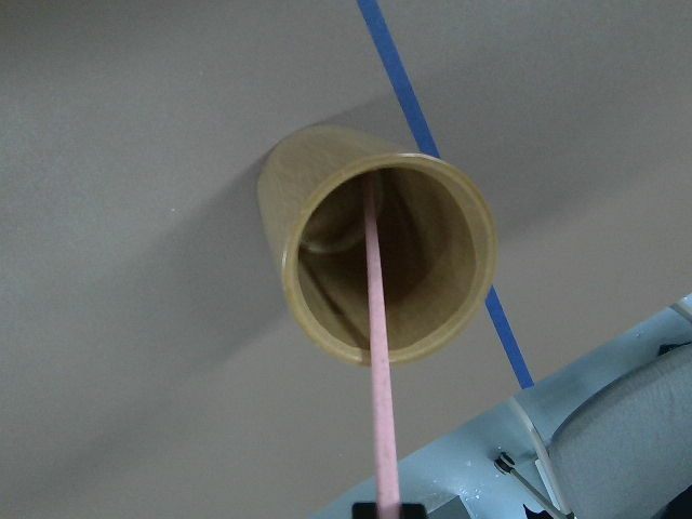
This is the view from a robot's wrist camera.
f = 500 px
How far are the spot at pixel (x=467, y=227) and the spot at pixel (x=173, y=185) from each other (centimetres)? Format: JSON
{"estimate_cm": 16.9}

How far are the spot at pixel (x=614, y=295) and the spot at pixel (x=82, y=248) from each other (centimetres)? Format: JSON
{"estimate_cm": 36.0}

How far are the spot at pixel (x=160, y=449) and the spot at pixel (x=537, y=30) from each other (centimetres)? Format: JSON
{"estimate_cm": 35.3}

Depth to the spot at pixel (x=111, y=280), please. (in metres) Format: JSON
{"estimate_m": 0.288}

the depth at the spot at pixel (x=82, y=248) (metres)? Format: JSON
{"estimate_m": 0.279}

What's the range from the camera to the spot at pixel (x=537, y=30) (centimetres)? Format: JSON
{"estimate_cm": 29.5}

